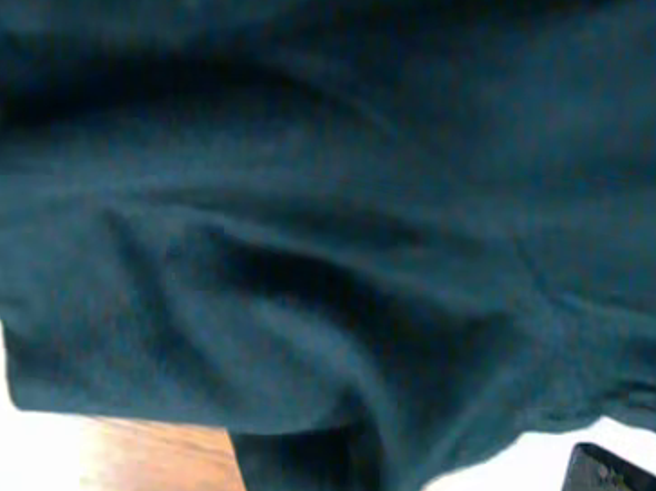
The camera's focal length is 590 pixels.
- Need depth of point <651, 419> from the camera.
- Close to 14.1 cm.
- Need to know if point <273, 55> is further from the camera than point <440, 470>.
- no
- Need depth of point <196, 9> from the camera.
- Looks like 11.1 cm.
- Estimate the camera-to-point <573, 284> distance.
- That's 13.0 cm.
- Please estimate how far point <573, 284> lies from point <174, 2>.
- 10.0 cm
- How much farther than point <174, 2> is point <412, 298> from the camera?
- 2.3 cm more distance.
